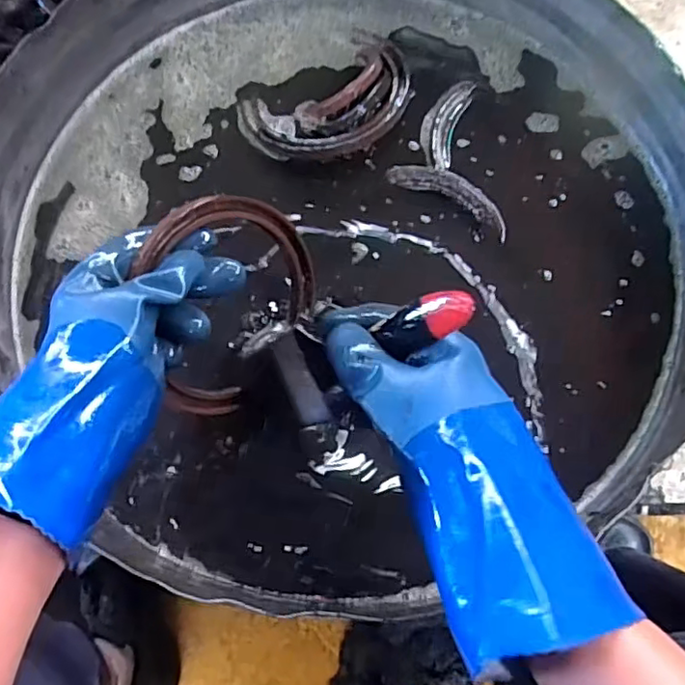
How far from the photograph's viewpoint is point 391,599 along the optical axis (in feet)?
1.405

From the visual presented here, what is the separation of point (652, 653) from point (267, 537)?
10.26 inches

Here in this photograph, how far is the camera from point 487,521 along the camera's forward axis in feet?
0.908

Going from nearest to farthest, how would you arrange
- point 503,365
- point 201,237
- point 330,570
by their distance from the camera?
point 201,237
point 330,570
point 503,365

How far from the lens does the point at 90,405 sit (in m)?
0.310

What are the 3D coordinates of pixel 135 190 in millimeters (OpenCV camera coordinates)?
(-176, -129, 518)

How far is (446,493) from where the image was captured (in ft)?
0.967

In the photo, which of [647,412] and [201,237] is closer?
[201,237]

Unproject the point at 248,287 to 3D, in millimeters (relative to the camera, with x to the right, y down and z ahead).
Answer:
(-76, -45, 494)

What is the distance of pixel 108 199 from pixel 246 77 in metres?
0.166

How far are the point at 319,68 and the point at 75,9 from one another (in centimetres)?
20.4

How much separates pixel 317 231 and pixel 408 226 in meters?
0.077

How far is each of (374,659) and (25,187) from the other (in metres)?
0.581

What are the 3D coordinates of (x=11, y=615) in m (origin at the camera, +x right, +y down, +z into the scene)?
(-0.154, 0.127, 0.283)

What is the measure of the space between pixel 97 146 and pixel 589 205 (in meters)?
0.424

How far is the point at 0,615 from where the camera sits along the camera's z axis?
0.913ft

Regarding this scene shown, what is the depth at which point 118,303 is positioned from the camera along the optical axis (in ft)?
1.108

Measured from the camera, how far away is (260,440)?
459 mm

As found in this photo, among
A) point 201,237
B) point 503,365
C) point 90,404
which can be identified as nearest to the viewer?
point 90,404

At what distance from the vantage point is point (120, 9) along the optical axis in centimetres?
49.9

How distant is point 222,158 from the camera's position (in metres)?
0.526

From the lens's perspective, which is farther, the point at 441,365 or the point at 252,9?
the point at 252,9

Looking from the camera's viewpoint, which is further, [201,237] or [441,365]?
[201,237]
